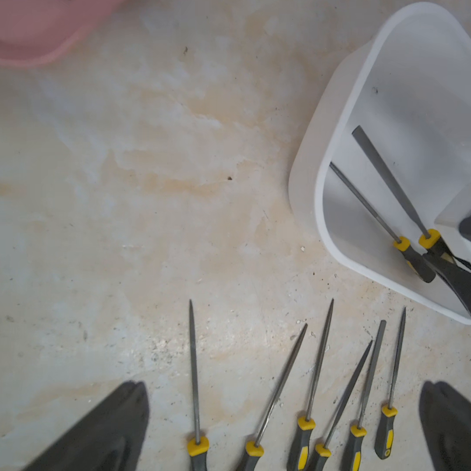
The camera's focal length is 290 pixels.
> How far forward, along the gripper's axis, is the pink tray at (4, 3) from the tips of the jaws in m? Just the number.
0.114
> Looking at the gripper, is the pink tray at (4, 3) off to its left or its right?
left
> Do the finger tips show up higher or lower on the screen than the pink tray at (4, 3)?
lower
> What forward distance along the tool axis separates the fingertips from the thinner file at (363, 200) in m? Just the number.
0.176
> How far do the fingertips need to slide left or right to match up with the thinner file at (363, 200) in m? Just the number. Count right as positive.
0.081
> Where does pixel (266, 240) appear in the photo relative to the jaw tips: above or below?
above
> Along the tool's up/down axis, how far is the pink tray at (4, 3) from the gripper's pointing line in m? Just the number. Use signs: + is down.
-0.112
